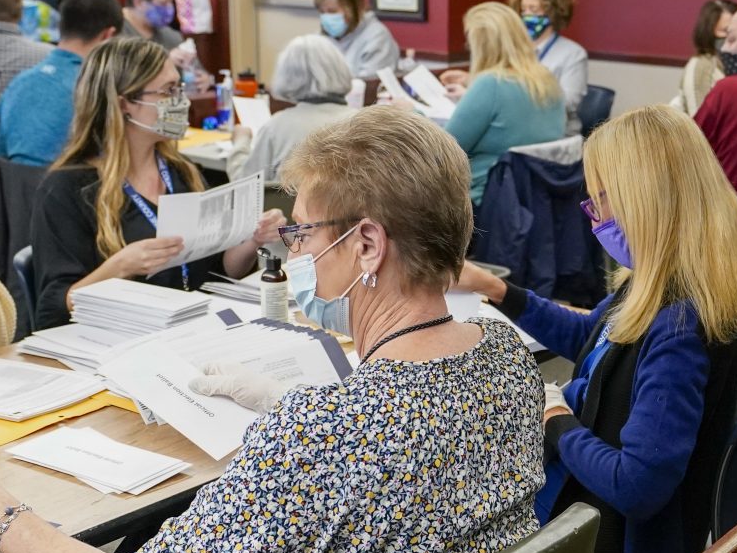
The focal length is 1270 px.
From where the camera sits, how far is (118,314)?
252 cm

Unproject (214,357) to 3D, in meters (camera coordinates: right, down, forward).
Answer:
(-0.26, 0.14, 2.23)

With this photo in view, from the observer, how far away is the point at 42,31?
791cm

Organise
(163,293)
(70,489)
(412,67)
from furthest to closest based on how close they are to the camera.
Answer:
(412,67) > (163,293) > (70,489)

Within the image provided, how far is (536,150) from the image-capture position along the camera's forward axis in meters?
4.04

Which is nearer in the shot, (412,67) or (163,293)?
(163,293)

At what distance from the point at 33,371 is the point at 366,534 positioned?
3.58 ft

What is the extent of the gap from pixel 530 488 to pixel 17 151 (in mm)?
3171

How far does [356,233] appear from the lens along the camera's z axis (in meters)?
1.55

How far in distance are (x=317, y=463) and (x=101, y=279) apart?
1533 mm

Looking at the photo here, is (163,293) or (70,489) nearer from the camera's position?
(70,489)

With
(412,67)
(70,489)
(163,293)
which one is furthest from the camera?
(412,67)

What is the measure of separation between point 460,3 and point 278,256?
476 centimetres

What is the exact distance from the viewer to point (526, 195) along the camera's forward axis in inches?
155

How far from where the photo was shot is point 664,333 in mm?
2024

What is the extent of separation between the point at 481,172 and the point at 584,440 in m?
2.59

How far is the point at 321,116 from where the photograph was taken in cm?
440

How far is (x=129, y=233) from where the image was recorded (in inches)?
117

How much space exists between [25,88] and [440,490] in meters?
3.25

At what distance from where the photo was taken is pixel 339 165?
1586mm

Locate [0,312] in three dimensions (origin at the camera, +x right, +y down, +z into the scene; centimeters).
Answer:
(-69, 7, 256)

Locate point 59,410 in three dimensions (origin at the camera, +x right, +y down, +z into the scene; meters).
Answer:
(-0.49, 0.22, 2.14)
